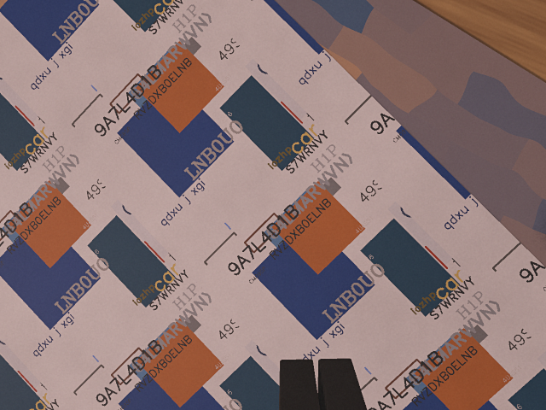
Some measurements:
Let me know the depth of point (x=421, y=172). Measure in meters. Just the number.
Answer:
0.210
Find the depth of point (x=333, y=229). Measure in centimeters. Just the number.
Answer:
21.5
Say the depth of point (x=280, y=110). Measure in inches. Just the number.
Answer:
8.5
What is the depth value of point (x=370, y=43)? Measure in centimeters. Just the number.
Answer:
21.1
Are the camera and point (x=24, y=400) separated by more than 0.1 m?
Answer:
Yep.
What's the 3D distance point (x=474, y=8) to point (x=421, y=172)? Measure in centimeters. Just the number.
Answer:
5.8
